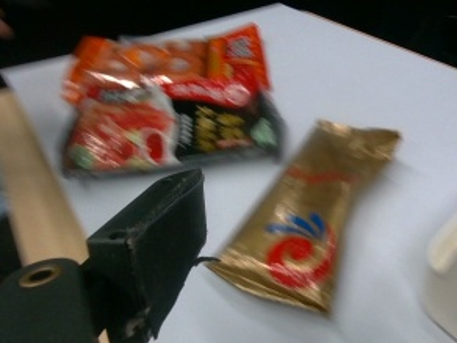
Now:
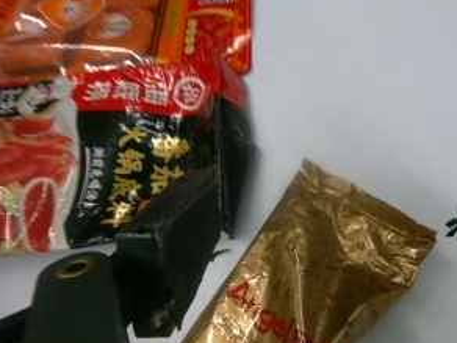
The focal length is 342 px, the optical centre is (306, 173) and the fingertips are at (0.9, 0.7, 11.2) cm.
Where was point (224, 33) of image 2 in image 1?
[249, 70]
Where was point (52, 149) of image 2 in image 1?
[156, 116]
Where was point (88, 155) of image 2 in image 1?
[180, 119]
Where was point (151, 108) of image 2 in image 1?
[214, 101]
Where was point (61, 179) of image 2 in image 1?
[165, 129]
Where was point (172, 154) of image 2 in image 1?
[232, 122]
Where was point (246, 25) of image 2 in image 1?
[263, 68]
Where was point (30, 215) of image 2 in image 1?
[148, 146]
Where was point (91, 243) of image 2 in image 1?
[192, 158]
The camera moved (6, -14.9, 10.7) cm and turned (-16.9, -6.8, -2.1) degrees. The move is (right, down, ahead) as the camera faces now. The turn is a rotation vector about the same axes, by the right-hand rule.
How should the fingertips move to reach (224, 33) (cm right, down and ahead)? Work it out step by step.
Match in image 1: (249, 70)
Lens distortion: small
Without the rotation = (249, 70) rotated by (16.9, 6.8, 2.1) degrees = (291, -54)
Shift in y = -54 - 33 = -87 px
Pixels from centre = -54 - 173 = -227 px
Depth = (focal length * move down - pixels from centre * move ahead) / shift = (342 * (-14.9) - (-227) * 10.7) / (-87) = (-5095.8 - (-2428.9)) / (-87) = -2666.9 / (-87) = 30.7 cm
Right of the camera = (x - centre x) * depth / focal length = (224 - 306) * 30.7 / 342 = -7.4 cm
Down from the camera = (y - centre y) * depth / focal length = (33 - 173) * 30.7 / 342 = -12.6 cm
Offset = (right, down, depth) - fingertips = (-7.4, -12.6, 30.7) - (0.9, 0.7, 11.2) = (-8.3, -13.3, 19.5) cm
Between the fingers? no
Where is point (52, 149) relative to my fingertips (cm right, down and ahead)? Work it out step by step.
Match in image 1: (156, 116)
Lens distortion: small
Without the rotation = (156, 116) rotated by (16.9, 6.8, 2.1) degrees = (194, 4)
Shift in y = 4 - 149 = -145 px
Pixels from centre = 4 - 173 = -169 px
Depth = (focal length * move down - pixels from centre * move ahead) / shift = (342 * (-14.9) - (-169) * 10.7) / (-145) = (-5095.8 - (-1808.3)) / (-145) = -3287.5 / (-145) = 22.7 cm
Right of the camera = (x - centre x) * depth / focal length = (52 - 306) * 22.7 / 342 = -16.9 cm
Down from the camera = (y - centre y) * depth / focal length = (149 - 173) * 22.7 / 342 = -1.6 cm
Offset = (right, down, depth) - fingertips = (-16.9, -1.6, 22.7) - (0.9, 0.7, 11.2) = (-17.8, -2.3, 11.5) cm
Between the fingers? no
